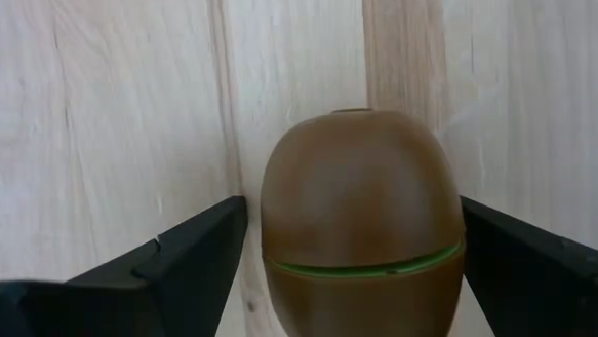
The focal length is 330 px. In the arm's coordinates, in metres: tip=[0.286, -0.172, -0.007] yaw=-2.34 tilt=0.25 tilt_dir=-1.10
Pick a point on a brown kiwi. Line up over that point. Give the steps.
Brown kiwi: at (361, 223)
Going straight down, the gripper lands at: (348, 213)
Offset right in the picture ≈ -0.003 m
Offset up in the picture ≈ 0.008 m, after correcting for the viewing angle (in raw pixels, the point is below the landing spot)
Picture right, in the arm's axes = (cos(yaw), sin(yaw)) = (cos(-2.34), sin(-2.34)) = (-0.696, -0.718)
Picture up, in the arm's axes = (-sin(yaw), cos(yaw)) = (0.718, -0.696)
Move = offset right × picture right + offset up × picture up = -0.003 × (-0.696, -0.718) + 0.008 × (0.718, -0.696) = (0.008, -0.003) m
Target = tip + move = (0.286, -0.172) + (0.008, -0.003) = (0.294, -0.175) m
Length of the move = √(0.008² + (-0.003)²) = 0.009 m
Lined up before moving (within 0.02 m)? 0.009 < 0.02, so yes
